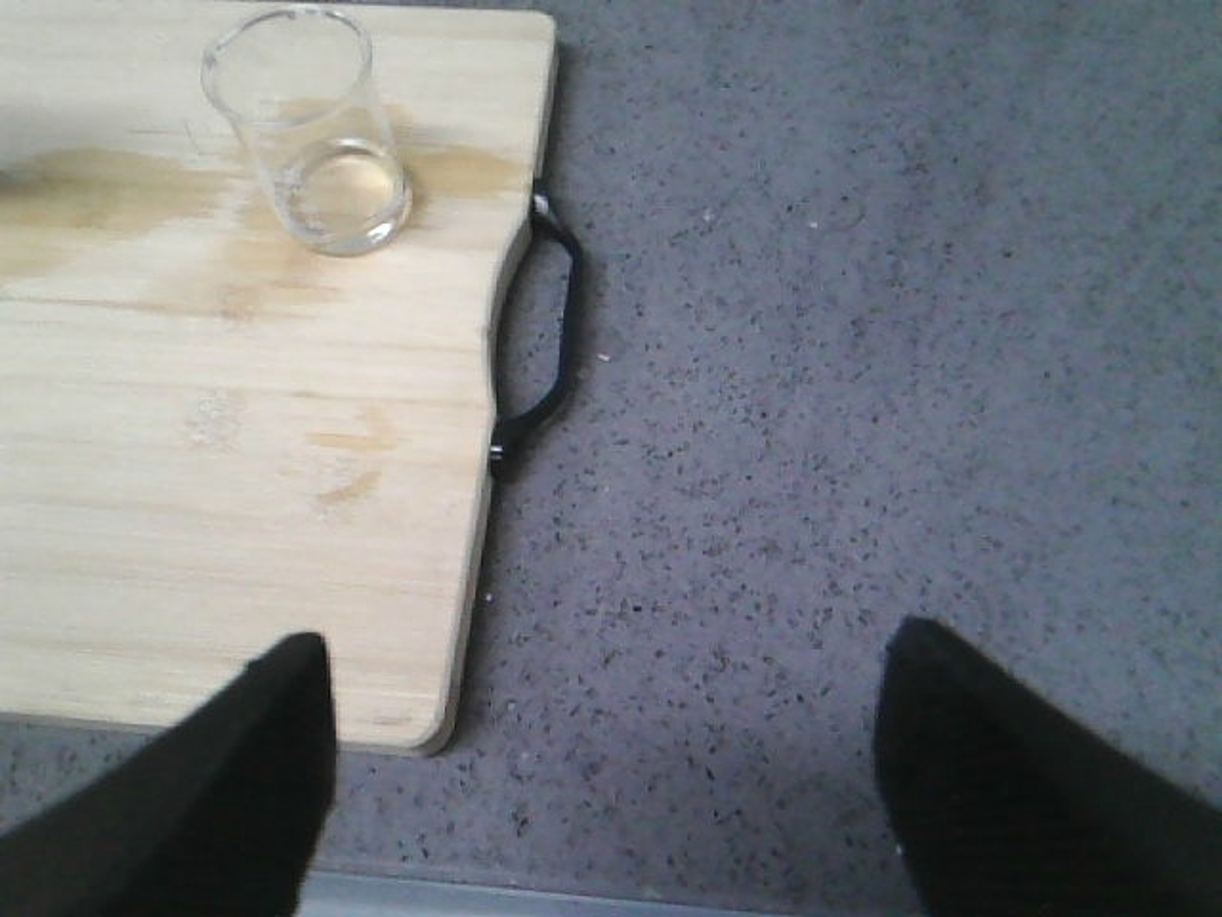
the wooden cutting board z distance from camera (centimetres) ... 28
